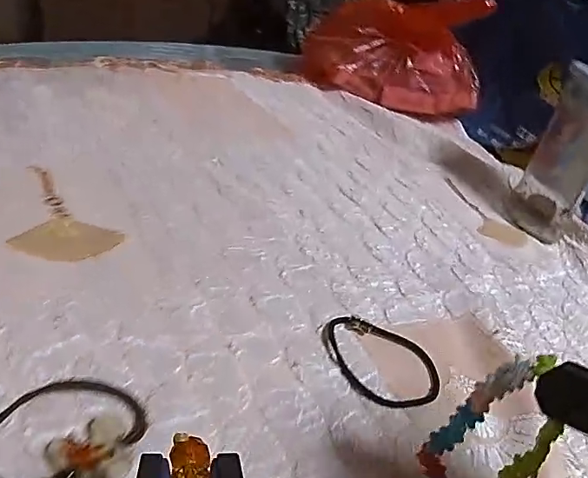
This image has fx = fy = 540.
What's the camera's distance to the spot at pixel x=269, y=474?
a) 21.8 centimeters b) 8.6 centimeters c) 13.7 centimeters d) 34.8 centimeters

a) 21.8 centimeters

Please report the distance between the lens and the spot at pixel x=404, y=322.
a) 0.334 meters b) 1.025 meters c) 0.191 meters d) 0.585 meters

a) 0.334 meters

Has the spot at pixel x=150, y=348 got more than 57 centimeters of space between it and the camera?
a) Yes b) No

b) No

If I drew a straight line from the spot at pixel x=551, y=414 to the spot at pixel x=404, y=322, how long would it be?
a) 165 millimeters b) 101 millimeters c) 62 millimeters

a) 165 millimeters

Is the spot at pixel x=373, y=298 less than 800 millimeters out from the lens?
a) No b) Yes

b) Yes

